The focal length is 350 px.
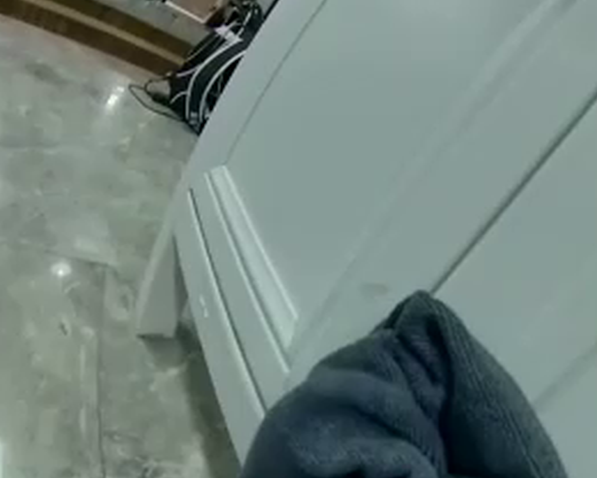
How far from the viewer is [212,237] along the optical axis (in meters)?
0.276

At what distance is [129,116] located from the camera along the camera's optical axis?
1083 millimetres

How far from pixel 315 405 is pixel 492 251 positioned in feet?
0.241

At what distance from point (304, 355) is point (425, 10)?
18.1cm

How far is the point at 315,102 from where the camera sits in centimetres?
21.4

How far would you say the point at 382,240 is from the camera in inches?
5.43

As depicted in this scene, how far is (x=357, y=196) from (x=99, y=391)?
34.7cm

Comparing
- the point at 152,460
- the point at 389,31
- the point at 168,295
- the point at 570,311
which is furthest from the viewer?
the point at 168,295

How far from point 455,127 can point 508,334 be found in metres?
0.080

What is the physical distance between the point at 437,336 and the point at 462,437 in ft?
0.104

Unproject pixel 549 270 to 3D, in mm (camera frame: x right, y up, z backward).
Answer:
(69, -6, -79)

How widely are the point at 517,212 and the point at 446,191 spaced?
30 mm

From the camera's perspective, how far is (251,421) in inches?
7.21

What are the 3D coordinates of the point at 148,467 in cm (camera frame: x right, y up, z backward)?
(-15.7, -20.4, -29.1)

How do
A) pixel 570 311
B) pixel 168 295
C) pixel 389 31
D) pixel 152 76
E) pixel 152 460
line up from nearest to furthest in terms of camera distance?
1. pixel 570 311
2. pixel 389 31
3. pixel 152 460
4. pixel 168 295
5. pixel 152 76

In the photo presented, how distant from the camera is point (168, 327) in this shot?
17.39 inches

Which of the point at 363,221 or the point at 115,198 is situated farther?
the point at 115,198

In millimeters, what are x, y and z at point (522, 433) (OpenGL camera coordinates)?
(61, -55, -73)

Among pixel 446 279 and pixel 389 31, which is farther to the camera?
pixel 389 31

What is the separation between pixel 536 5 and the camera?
10.6 cm

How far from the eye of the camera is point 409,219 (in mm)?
128

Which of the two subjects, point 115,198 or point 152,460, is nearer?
point 152,460

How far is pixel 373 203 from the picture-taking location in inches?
5.83
